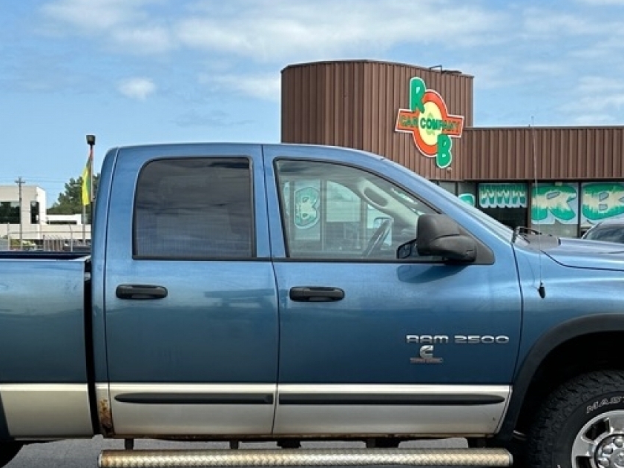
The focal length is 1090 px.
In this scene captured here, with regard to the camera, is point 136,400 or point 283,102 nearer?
point 136,400

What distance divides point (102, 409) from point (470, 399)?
1.82 m

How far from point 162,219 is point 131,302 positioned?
489 millimetres

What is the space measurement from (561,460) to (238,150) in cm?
226

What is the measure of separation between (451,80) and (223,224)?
107 ft

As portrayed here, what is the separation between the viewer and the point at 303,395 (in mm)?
5306

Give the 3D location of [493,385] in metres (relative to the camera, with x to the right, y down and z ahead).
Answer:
(0.89, 0.75, 5.42)

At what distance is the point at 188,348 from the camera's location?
5.23 meters

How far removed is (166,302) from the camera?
5225 millimetres

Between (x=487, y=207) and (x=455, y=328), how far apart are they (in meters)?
32.2

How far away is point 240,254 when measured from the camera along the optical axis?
17.7 ft

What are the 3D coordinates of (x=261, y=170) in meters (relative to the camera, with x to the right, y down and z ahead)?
(-0.26, -0.33, 5.59)

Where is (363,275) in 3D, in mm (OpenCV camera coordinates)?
(253, 206, 5386)

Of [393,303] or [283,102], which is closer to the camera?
[393,303]

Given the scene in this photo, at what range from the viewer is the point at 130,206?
17.9ft

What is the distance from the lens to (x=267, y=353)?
17.3 feet

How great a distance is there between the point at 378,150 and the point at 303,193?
98.7 feet

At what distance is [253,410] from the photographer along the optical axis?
17.5 feet

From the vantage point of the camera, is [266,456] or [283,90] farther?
[283,90]

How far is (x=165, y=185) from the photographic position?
5548 millimetres

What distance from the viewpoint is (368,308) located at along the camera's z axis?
5.33 m
